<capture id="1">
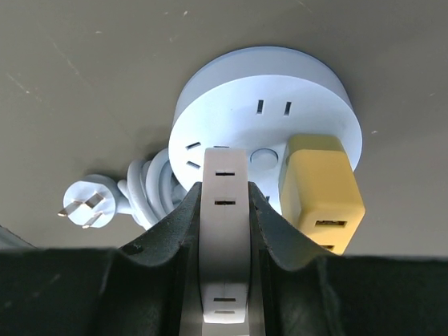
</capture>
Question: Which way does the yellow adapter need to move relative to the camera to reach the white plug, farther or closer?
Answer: Farther

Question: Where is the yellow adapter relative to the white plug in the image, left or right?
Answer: Right

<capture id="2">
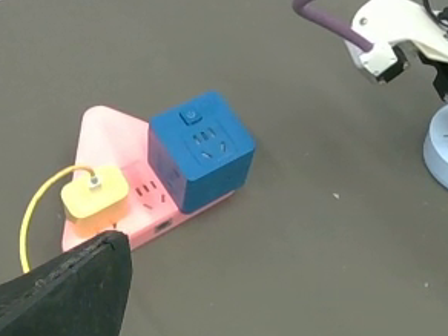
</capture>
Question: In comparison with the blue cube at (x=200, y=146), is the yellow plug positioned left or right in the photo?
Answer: Left

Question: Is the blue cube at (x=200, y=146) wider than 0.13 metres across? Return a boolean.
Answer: False

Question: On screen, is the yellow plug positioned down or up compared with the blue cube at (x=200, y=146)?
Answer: Down

